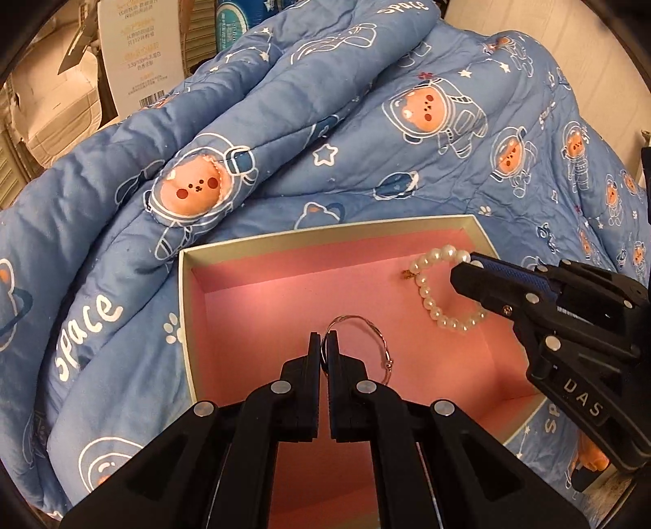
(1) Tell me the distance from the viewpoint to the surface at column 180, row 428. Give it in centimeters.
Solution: 5 cm
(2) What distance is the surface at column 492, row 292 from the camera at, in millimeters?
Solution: 99 mm
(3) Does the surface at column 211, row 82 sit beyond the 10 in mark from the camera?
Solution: Nope
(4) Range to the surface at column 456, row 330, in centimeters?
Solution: 17 cm
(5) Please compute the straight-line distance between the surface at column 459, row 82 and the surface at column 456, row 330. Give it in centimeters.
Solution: 23 cm
